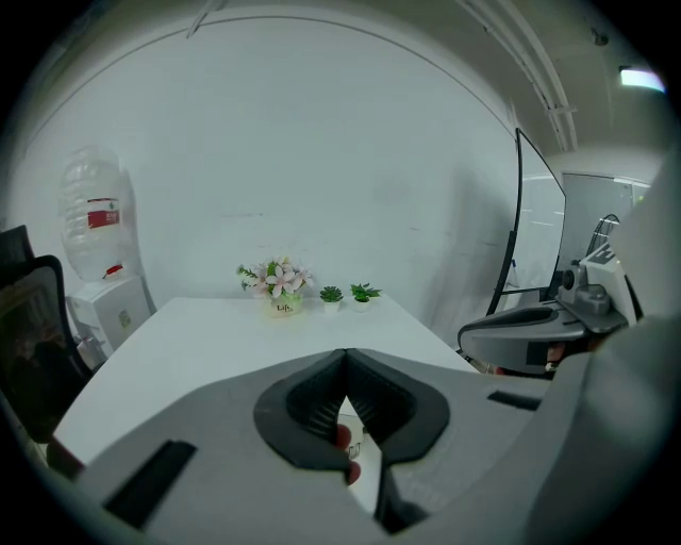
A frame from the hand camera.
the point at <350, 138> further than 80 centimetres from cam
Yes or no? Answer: No.
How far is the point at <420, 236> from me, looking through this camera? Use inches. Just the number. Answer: 29.1
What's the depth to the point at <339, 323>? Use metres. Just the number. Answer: 0.480
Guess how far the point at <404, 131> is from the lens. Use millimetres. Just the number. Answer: 566
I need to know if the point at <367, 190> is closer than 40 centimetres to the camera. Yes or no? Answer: No.
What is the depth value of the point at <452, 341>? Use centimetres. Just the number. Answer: 113.8
